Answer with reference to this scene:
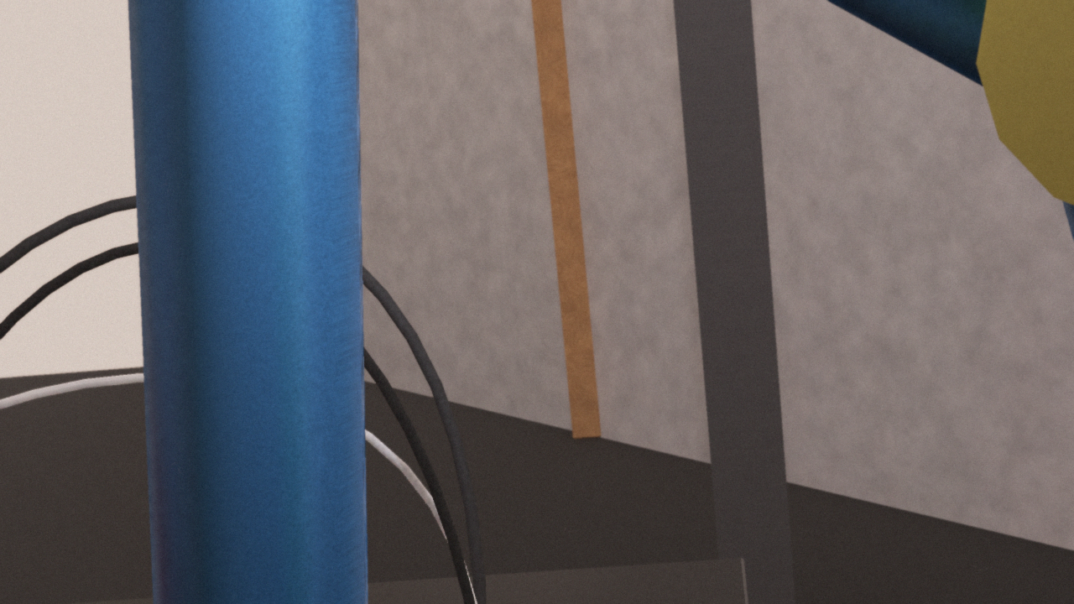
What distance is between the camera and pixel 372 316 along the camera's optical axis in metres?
4.962

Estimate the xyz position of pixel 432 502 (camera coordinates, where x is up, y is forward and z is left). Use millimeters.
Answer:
(-109, 1056, 57)

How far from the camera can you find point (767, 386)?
112.77 inches

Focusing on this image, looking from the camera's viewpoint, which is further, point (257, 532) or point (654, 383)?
point (654, 383)

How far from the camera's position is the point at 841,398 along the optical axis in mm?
3675

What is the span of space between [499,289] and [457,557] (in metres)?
3.443

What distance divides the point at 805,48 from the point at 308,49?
2.976 metres

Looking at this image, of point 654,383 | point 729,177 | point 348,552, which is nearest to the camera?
point 348,552

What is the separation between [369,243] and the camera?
4906 mm

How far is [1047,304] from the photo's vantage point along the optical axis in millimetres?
3244

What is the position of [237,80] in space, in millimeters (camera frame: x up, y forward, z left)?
(76, 667, 103)

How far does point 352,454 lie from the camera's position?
0.724 meters

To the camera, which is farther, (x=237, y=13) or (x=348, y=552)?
(x=348, y=552)

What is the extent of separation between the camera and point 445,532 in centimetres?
104.9

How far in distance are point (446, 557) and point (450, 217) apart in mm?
1215

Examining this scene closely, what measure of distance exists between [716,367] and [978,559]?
0.737 meters

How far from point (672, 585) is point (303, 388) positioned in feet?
2.189

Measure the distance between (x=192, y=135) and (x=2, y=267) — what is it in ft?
1.495

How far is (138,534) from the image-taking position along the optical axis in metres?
3.911

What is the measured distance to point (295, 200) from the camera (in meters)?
0.682

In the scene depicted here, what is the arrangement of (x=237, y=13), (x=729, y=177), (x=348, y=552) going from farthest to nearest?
(x=729, y=177), (x=348, y=552), (x=237, y=13)

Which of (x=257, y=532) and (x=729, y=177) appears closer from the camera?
(x=257, y=532)

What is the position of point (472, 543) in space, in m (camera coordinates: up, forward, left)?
(-0.137, 1.104, 0.036)
